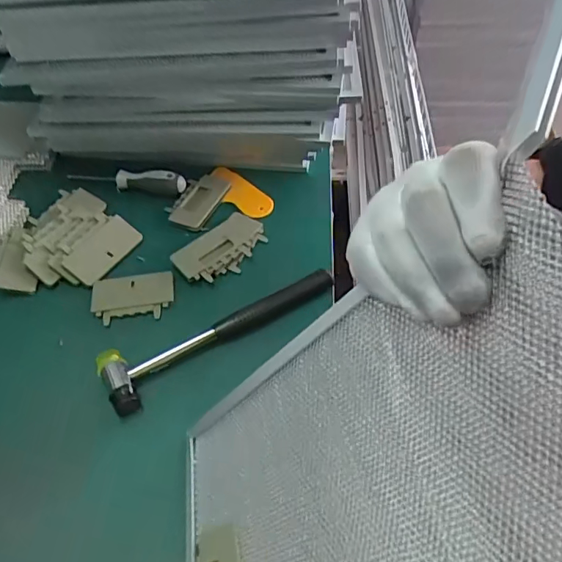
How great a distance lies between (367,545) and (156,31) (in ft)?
1.448

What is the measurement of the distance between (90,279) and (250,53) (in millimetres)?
291

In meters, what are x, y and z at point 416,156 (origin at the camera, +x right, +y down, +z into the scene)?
(0.258, -0.237, 0.969)

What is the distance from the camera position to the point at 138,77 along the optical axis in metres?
0.510

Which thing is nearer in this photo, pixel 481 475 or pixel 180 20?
pixel 481 475

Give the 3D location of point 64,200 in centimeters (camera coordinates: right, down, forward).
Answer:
(-25.8, -9.6, 60.4)

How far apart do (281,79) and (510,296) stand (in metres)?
0.391

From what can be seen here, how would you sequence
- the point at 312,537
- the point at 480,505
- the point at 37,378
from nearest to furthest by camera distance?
the point at 480,505 < the point at 312,537 < the point at 37,378

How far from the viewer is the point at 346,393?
0.298m

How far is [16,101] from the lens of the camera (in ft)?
2.120

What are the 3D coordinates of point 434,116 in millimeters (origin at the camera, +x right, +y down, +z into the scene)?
(470, -503, 1550)

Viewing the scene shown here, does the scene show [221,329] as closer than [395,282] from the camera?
No

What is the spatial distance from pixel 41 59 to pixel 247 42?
0.203 m

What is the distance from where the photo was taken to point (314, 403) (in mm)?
320

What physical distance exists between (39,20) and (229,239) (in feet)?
0.876

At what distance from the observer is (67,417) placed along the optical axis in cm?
47.0

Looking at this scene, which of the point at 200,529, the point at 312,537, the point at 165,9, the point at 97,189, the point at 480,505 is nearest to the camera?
the point at 480,505

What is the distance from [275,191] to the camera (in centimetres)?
70.4

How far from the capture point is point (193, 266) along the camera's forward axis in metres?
0.548

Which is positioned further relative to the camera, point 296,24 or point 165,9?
point 296,24

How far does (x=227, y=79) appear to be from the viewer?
0.524m

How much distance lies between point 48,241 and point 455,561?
50.1 cm

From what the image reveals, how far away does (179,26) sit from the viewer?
45.4 centimetres
